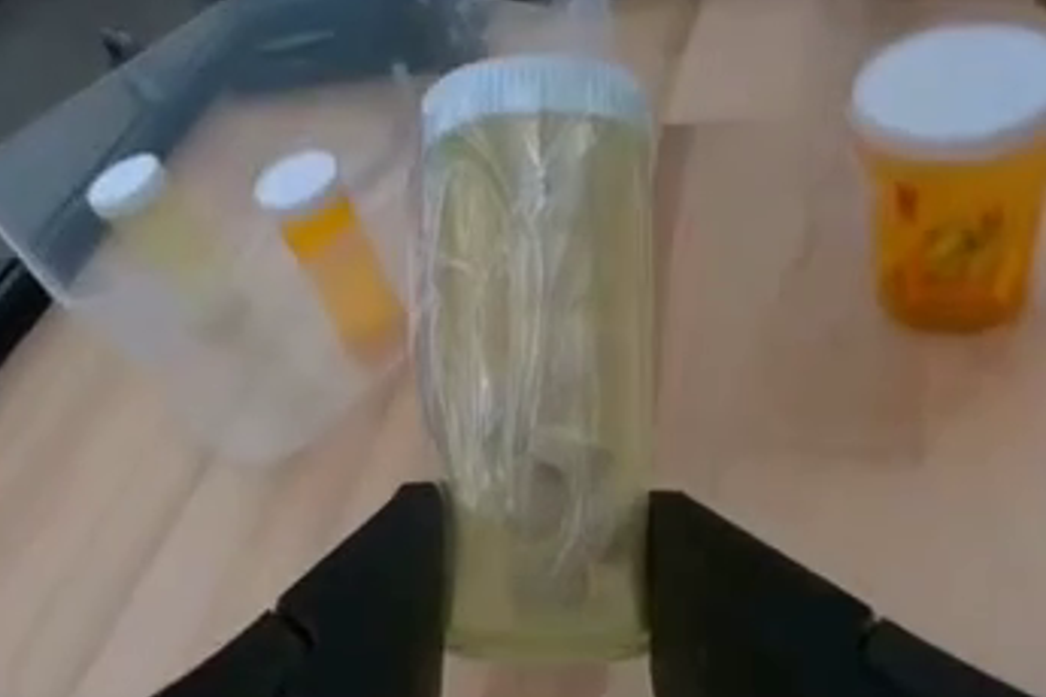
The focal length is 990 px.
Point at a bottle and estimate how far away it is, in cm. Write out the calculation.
Position in the image: (298, 189)
Endpoints: (285, 157), (379, 364)
Span in the image = sqrt((379 - 285)^2 + (364 - 157)^2) = 227 px
Physical span ≈ 7.2 cm
Depth = focal length * physical span / span in the image = 990 * 7.2 / 227 = 31.4 cm
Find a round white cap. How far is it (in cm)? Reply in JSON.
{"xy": [959, 92], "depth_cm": 22.3}
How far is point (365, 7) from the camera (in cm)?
42.0
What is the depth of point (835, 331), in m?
0.271
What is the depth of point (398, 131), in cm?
42.1
